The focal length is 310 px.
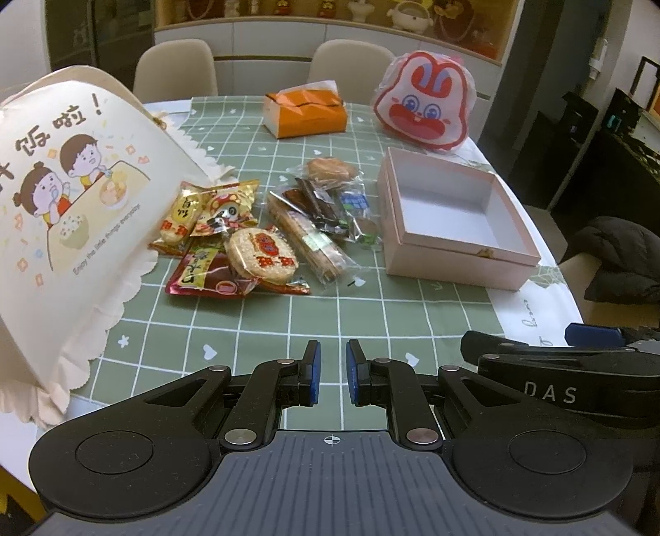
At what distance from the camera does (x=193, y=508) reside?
0.121 feet

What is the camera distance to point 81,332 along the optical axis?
0.802ft

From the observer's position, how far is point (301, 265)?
1.171 ft

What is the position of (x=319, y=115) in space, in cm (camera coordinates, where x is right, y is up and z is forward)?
(-2.2, 30.5, 54.4)

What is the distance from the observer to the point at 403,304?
338 mm

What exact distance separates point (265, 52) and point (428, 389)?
1.49 meters

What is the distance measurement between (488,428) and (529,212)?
249.2cm

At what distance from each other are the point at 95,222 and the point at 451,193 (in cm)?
51.7

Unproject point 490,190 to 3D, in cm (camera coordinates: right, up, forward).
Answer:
(27.1, 14.0, 46.1)

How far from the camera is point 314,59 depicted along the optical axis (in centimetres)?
103.2

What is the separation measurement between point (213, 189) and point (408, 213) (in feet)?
0.93

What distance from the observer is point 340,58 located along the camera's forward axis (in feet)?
3.41

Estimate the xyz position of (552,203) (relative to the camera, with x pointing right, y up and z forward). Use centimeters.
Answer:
(180.1, 56.3, 198.5)

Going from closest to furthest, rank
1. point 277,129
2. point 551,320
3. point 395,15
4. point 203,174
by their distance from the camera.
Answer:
point 551,320
point 203,174
point 277,129
point 395,15

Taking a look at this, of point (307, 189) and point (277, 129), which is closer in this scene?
point (307, 189)

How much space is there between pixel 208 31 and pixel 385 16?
0.85 m

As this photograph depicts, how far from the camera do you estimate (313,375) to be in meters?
0.10

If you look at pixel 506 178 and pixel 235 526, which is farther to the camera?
pixel 506 178

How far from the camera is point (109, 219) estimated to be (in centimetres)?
28.3

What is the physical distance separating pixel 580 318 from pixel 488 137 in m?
3.03

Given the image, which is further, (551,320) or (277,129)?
(277,129)

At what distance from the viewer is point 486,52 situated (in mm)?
1081

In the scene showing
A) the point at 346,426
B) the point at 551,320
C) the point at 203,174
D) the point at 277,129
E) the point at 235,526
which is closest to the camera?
the point at 235,526
